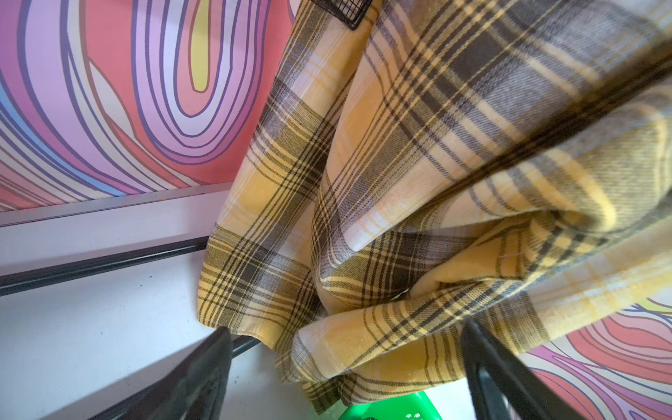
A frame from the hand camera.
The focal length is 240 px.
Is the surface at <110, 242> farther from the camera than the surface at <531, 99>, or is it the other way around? surface at <110, 242>
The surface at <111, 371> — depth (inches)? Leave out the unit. 10.0
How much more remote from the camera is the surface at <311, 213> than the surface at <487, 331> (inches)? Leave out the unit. 6.4
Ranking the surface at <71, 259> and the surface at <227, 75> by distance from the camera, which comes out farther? surface at <227, 75>
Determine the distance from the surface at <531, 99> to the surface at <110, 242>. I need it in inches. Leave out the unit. 18.5
